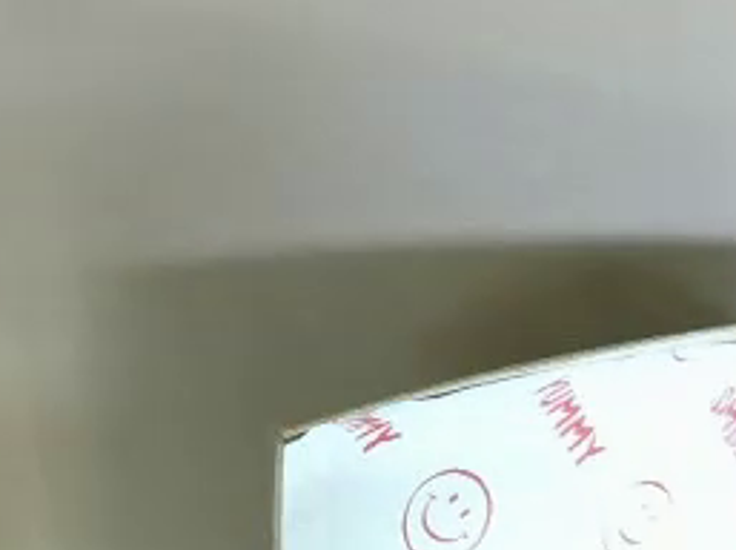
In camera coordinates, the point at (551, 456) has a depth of 172 millimeters.
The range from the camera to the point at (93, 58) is 172 millimeters.
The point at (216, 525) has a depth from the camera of 198 millimeters.
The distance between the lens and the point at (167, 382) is 189 millimeters.
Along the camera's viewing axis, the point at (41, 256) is 179 millimeters out.
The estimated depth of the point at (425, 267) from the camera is 192 millimeters.
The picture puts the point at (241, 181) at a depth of 182 millimeters.
